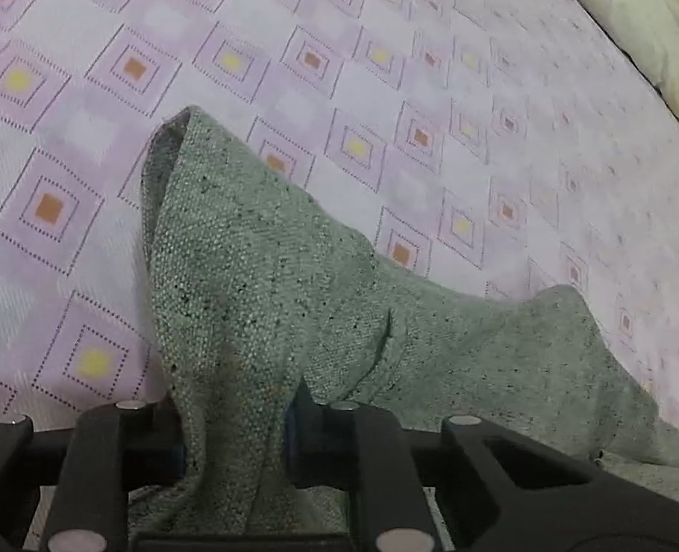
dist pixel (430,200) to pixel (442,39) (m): 0.162
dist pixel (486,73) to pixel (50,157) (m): 0.347
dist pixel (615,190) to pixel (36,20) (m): 0.499
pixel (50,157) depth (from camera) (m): 0.196
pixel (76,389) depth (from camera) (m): 0.176
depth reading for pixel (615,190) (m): 0.501
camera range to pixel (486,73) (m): 0.427
